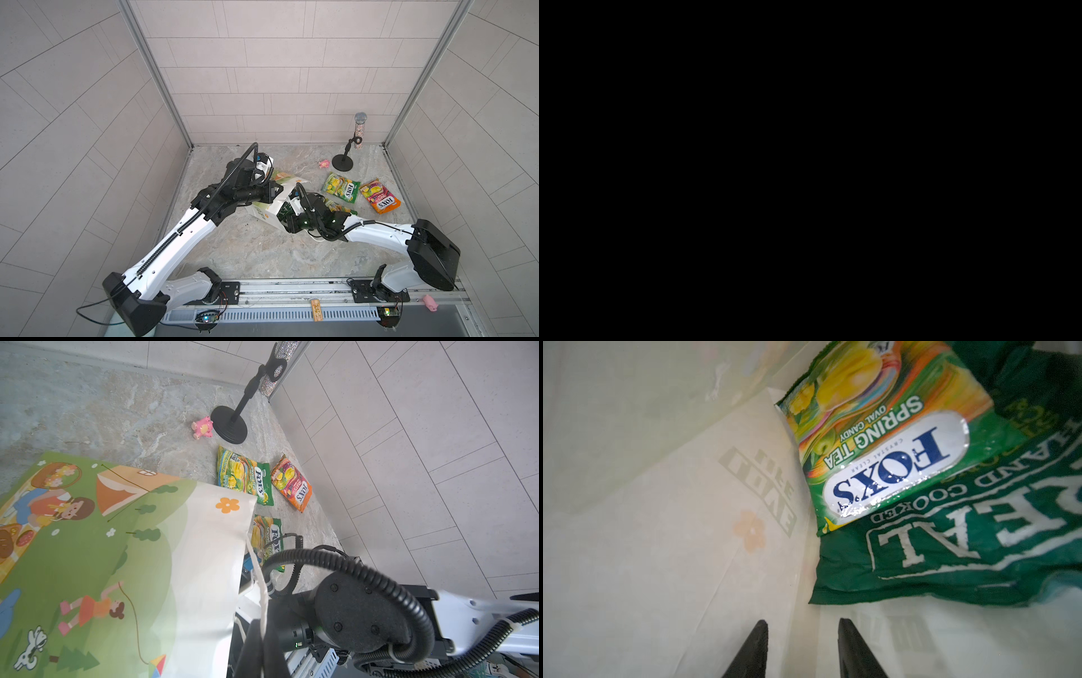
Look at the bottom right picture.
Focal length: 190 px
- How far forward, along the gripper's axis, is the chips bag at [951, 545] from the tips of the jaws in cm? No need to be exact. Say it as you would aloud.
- Three centimetres
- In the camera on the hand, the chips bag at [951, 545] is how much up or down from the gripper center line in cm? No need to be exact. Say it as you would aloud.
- Up: three centimetres
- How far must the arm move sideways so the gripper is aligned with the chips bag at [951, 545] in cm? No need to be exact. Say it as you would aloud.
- Right: nine centimetres
